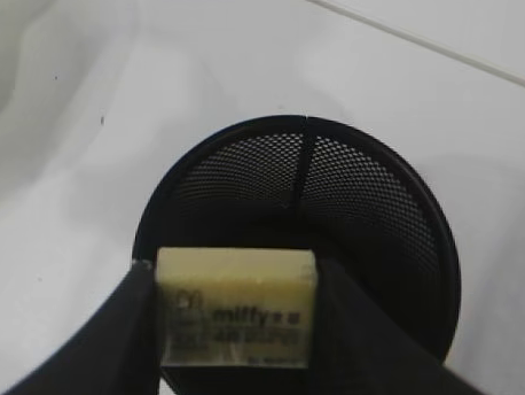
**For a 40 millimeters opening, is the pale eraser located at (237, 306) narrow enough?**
yes

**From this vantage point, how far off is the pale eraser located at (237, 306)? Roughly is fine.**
~11 centimeters

